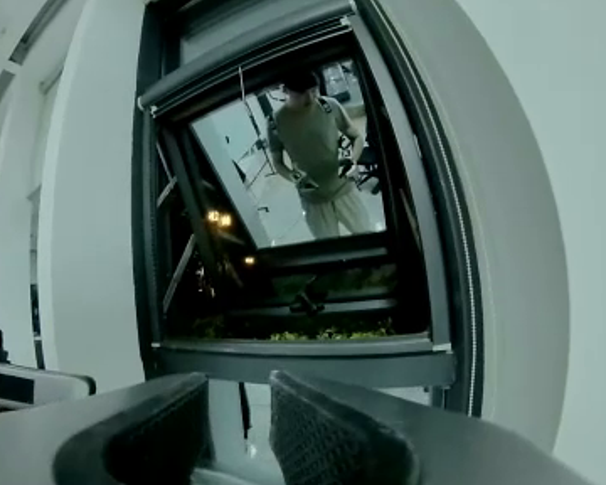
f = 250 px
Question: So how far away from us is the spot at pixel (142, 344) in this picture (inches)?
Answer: 22.7

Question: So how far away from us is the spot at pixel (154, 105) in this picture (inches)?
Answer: 27.4

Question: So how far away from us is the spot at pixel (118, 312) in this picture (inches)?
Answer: 20.6

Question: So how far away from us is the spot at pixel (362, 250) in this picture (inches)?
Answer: 43.0

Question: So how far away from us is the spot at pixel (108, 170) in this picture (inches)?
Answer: 21.9

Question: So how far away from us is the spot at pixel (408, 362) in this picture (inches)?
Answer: 18.3

